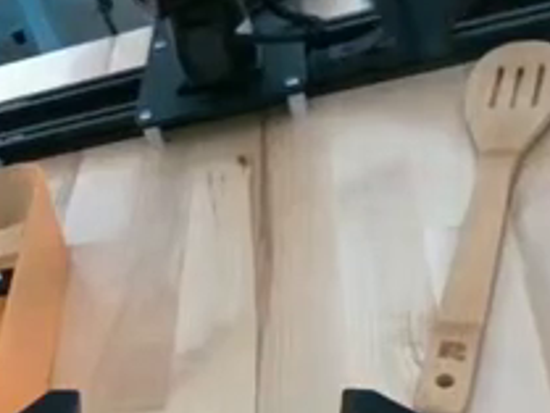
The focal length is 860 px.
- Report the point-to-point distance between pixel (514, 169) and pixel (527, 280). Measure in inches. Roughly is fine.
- approx 4 inches
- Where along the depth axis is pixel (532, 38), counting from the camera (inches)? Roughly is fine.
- Roughly 24 inches.
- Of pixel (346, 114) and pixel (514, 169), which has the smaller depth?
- It's pixel (514, 169).
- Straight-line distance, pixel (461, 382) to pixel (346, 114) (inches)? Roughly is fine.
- It's about 10 inches.
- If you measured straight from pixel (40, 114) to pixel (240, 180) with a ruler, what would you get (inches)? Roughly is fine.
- The distance is about 8 inches.
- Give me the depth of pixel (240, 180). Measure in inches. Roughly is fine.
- Around 23 inches.
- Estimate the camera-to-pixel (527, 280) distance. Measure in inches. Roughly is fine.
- I'd say 18 inches.
